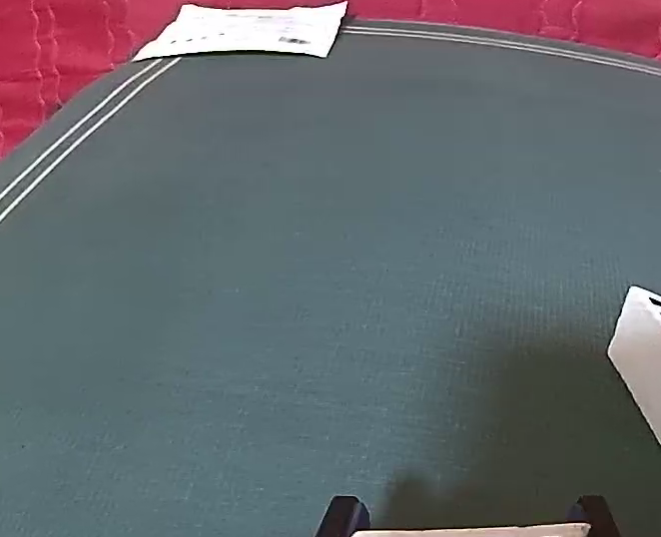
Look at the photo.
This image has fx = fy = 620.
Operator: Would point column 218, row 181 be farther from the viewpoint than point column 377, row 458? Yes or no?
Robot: yes
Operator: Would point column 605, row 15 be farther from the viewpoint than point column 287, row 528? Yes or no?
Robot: yes
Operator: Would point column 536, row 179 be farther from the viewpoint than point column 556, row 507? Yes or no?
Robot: yes
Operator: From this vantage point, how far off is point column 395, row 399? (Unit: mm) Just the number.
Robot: 177
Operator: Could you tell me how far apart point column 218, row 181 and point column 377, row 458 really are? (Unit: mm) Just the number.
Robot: 165
